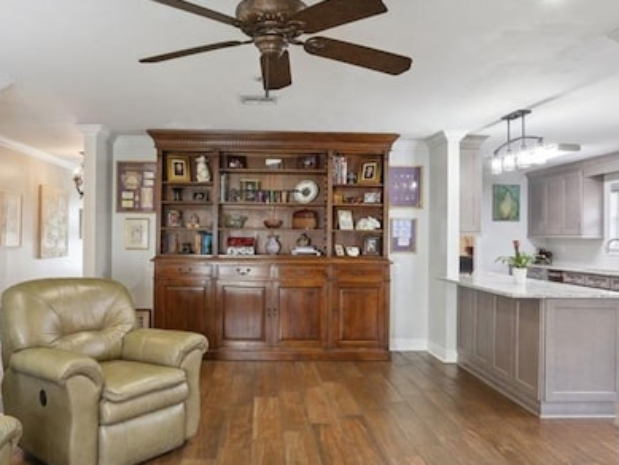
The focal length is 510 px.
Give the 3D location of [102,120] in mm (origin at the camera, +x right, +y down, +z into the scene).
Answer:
(-1953, -1056, 4727)

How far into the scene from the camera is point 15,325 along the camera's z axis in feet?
9.11

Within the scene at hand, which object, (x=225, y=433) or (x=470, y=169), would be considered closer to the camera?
(x=225, y=433)

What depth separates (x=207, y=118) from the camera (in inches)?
183

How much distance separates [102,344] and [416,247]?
3.69m

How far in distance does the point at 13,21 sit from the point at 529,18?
2.58m

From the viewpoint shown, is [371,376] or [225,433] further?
[371,376]

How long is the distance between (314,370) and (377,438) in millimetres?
1702

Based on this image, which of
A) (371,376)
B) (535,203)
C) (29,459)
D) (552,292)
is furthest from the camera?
(535,203)

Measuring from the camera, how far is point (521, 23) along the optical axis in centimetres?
265

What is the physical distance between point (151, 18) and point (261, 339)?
11.4ft

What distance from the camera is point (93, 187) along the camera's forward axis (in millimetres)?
4956

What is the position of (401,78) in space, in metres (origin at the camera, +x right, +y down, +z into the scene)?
(0.62, -1.05, 3.55)

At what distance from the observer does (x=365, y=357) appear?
17.2 ft

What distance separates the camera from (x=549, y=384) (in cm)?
370

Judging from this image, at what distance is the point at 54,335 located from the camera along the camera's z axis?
2917mm

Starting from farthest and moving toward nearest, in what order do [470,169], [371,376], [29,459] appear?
1. [470,169]
2. [371,376]
3. [29,459]

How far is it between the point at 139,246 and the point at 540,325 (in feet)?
12.9

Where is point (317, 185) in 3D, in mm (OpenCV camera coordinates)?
(76, -511, 5615)

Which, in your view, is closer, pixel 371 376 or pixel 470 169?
pixel 371 376

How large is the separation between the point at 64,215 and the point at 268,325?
13.3 feet

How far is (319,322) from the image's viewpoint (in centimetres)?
527

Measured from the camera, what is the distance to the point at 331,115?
455 centimetres
